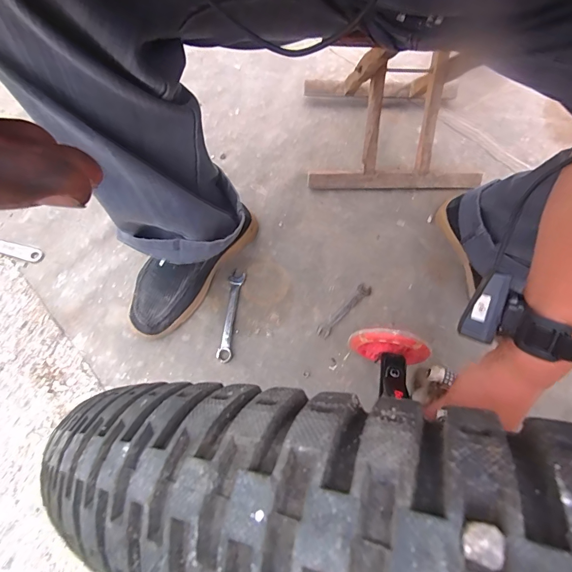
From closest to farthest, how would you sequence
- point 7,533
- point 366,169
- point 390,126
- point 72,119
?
point 72,119 < point 7,533 < point 366,169 < point 390,126

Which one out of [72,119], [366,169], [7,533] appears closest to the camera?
[72,119]

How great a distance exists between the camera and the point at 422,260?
646 millimetres

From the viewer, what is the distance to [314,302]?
601 millimetres

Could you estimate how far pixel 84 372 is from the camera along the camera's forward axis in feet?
1.811

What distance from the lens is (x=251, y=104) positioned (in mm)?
780

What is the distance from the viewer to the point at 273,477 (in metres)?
0.069

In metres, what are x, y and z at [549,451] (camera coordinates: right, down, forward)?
(0.044, 0.028, 0.062)

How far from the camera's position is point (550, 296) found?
0.306 meters

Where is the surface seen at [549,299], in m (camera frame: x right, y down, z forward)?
(0.221, 0.011, 0.307)

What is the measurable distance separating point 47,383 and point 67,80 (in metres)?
0.448

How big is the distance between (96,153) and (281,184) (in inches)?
15.72

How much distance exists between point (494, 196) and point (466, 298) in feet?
0.578

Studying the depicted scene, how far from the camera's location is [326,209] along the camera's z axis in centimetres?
67.5

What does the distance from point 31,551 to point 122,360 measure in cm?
25.0

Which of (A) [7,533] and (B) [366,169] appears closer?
(A) [7,533]

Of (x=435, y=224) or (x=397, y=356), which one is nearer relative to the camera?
(x=397, y=356)

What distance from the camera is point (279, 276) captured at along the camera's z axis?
617mm

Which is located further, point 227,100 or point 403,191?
point 227,100

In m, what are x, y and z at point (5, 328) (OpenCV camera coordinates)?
(-0.440, 0.067, 0.575)

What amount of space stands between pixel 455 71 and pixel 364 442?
0.680 metres

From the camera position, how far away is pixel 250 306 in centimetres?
58.9

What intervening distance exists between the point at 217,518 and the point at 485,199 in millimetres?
583
